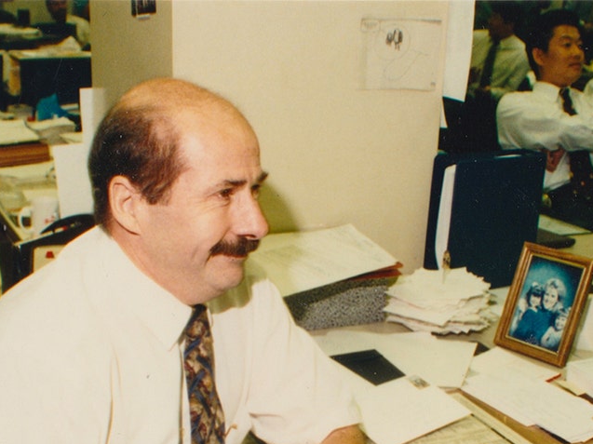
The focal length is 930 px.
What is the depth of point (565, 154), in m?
2.786
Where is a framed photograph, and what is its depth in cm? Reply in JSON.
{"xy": [545, 303], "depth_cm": 152.1}
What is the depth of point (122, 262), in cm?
114.0
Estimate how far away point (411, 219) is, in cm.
178.3
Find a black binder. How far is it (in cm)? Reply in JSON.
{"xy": [487, 210], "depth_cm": 175.4}
